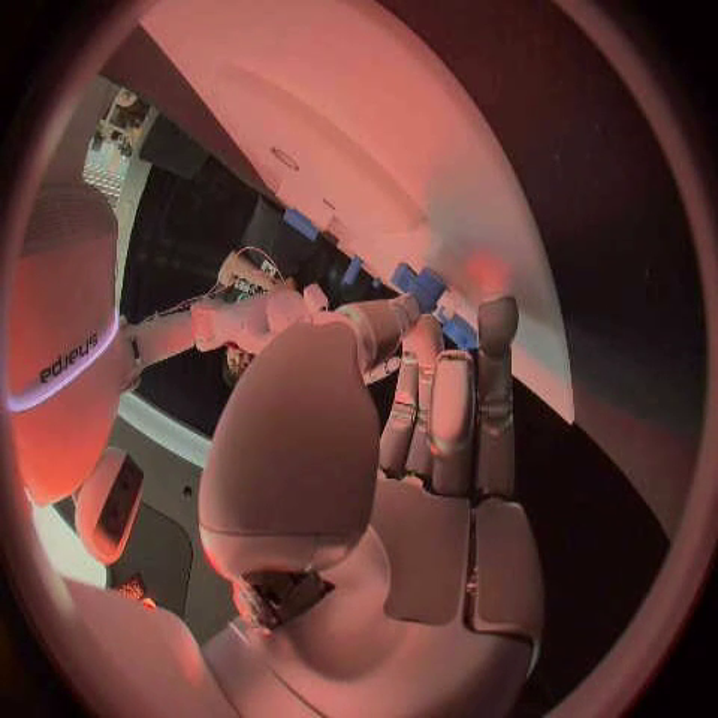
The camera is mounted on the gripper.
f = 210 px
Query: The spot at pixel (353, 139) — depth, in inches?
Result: 2.8 inches
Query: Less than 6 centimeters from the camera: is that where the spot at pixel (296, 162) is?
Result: no
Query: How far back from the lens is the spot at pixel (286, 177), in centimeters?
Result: 14.5 centimeters
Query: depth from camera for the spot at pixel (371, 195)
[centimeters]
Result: 9.3 centimeters
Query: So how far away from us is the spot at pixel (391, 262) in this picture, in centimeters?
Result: 20.3 centimeters
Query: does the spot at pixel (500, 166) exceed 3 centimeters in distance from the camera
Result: yes
